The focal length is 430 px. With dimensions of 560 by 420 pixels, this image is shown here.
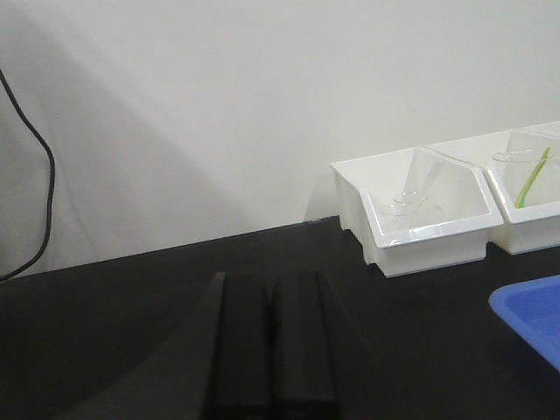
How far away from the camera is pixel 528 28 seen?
2.437 feet

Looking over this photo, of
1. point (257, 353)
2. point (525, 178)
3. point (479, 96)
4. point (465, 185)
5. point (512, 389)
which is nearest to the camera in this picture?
point (257, 353)

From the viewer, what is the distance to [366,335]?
0.45 m

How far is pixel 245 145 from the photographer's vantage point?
755 mm

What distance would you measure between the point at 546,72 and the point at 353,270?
0.52 m

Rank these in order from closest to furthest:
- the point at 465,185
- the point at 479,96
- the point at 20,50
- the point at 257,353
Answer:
the point at 257,353, the point at 465,185, the point at 20,50, the point at 479,96

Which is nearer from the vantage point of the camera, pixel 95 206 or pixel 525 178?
pixel 525 178

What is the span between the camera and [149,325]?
0.54 metres

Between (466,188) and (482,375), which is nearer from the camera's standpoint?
(482,375)

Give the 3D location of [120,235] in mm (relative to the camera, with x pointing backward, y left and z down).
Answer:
(-776, 272, 77)

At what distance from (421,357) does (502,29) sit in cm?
60.0

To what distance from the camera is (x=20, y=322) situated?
606 mm

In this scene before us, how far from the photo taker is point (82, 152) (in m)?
0.74

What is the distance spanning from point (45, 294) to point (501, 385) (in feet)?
2.07

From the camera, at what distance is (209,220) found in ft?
2.57

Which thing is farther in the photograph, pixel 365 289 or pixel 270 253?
pixel 270 253

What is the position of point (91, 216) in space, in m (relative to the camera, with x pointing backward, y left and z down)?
(-0.763, 0.318, 0.042)

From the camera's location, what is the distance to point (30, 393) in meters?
0.45

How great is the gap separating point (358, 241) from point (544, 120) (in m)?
0.43

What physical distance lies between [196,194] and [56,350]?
1.092 feet

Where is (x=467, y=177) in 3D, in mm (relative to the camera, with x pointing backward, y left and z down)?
(-557, -247, -20)

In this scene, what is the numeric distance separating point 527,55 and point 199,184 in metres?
0.61

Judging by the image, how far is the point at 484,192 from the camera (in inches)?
20.85
